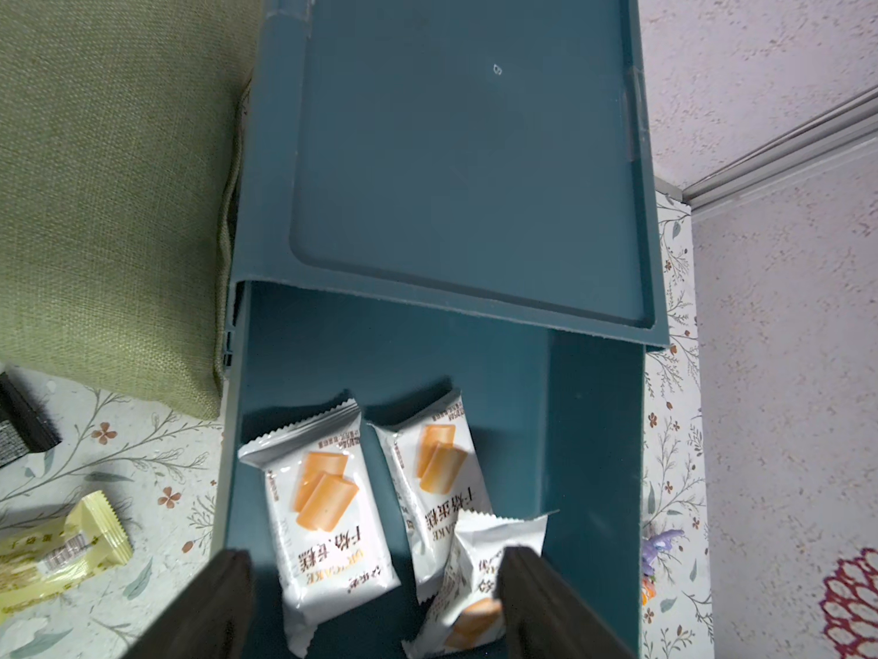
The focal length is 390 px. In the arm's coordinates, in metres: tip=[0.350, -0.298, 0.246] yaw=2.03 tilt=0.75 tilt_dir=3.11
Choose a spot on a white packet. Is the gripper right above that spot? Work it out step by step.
White packet: at (337, 572)
Spot straight below the gripper: (311, 505)
Error right in the image ≈ 0.013 m
Error up in the image ≈ -0.028 m
Image right, in the arm's axes = (cos(yaw), sin(yaw)) = (cos(2.03), sin(2.03)) = (-0.443, 0.896)
Image up, in the arm's axes = (-sin(yaw), cos(yaw)) = (-0.896, -0.443)
Move = error right · image right + error up · image up = 0.013 · (-0.443, 0.896) + (-0.028) · (-0.896, -0.443) = (0.019, 0.024) m
Goal = tip + move = (0.350, -0.298) + (0.019, 0.024) = (0.369, -0.274) m
Distance to move = √(0.019² + 0.024²) = 0.031 m
Lined up (within 0.02 m)? 0.031 ≥ 0.02, so no
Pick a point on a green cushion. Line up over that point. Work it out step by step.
Green cushion: at (45, 118)
Spot straight below the gripper: (311, 505)
Error right in the image ≈ -0.121 m
Error up in the image ≈ 0.165 m
Image right, in the arm's axes = (cos(yaw), sin(yaw)) = (cos(2.03), sin(2.03)) = (-0.443, 0.896)
Image up, in the arm's axes = (-sin(yaw), cos(yaw)) = (-0.896, -0.443)
Move = error right · image right + error up · image up = -0.121 · (-0.443, 0.896) + 0.165 · (-0.896, -0.443) = (-0.094, -0.182) m
Goal = tip + move = (0.350, -0.298) + (-0.094, -0.182) = (0.256, -0.480) m
Distance to move = √((-0.094)² + (-0.182)²) = 0.205 m
Lined up before moving (within 0.02 m)? 0.205 ≥ 0.02, so no
